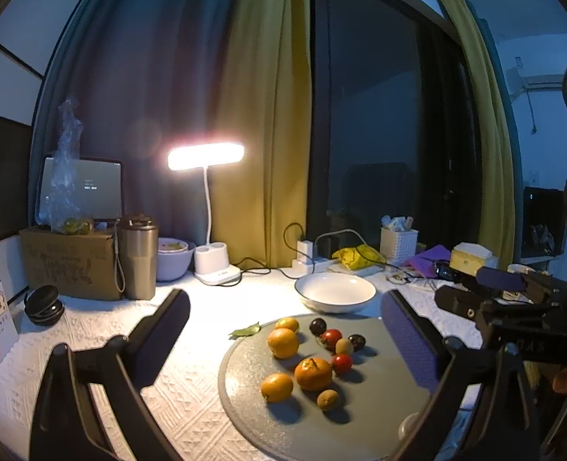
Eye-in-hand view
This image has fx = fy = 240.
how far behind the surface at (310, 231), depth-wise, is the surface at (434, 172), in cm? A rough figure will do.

approximately 30cm

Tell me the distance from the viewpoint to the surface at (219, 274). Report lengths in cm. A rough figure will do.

approximately 56cm

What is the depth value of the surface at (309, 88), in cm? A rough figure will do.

approximately 53cm

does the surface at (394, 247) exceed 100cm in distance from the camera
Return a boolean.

false

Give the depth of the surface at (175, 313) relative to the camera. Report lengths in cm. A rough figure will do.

approximately 9cm

